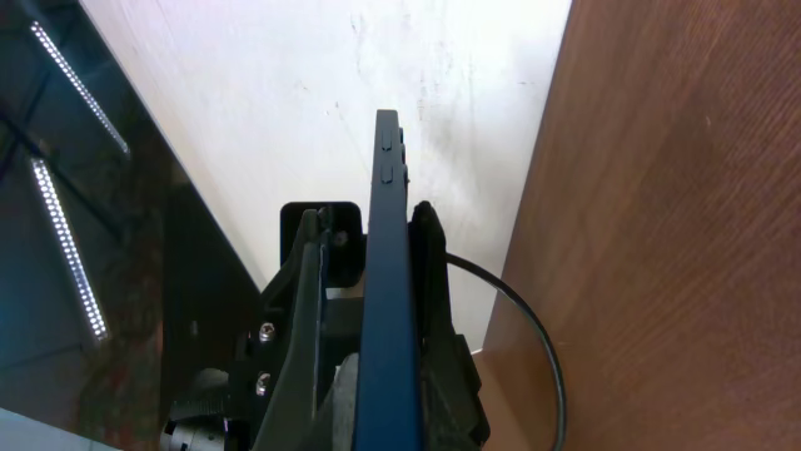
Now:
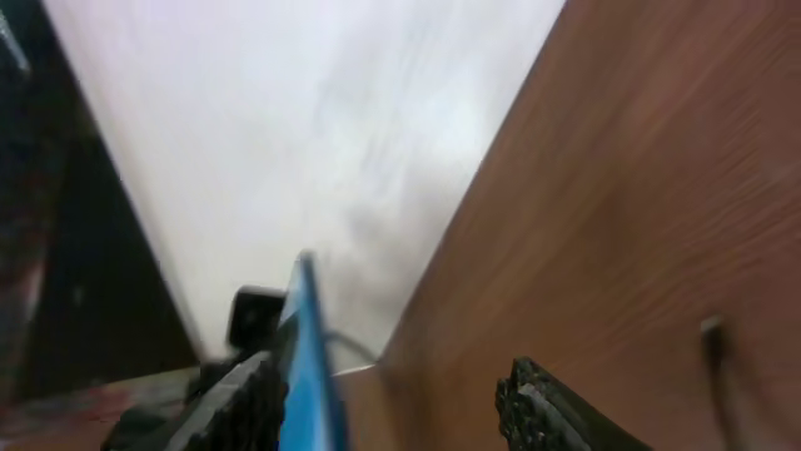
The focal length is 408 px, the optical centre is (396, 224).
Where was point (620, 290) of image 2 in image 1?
[775, 165]
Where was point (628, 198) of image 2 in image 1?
[759, 44]
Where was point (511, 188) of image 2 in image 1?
[594, 105]
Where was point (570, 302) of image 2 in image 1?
[704, 208]
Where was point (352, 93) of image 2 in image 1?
[393, 43]
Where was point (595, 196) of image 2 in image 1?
[707, 64]
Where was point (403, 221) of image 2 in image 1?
[480, 183]
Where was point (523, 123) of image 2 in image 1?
[591, 24]
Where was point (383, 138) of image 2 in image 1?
[437, 89]
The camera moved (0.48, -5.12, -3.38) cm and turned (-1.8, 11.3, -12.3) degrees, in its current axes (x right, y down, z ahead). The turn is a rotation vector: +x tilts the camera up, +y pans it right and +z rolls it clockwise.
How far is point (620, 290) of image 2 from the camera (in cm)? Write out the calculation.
Same point in image 1: (775, 165)
Lens distortion: small
With the camera's turn undone = (775, 165) rotated by (1.8, -11.3, 12.3) degrees = (652, 224)
Parallax in y = 224 - 290 = -66 px
Pixels from centre = 224 - 224 = 0 px
Depth = (focal length * move down - pixels from centre * move ahead) / parallax = (408 * (-5.12) - 0 * (-3.38)) / (-66) = (-2088.96 - 0) / (-66) = -2088.96 / (-66) = 31.7 cm
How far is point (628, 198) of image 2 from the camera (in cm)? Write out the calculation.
Same point in image 1: (759, 44)
Lens distortion: small
With the camera's turn undone = (759, 44) rotated by (1.8, -11.3, 12.3) degrees = (664, 119)
Parallax in y = 119 - 198 = -79 px
Pixels from centre = 119 - 224 = -105 px
Depth = (focal length * move down - pixels from centre * move ahead) / parallax = (408 * (-5.12) - (-105) * (-3.38)) / (-79) = (-2088.96 - 354.9) / (-79) = -2443.86 / (-79) = 30.9 cm
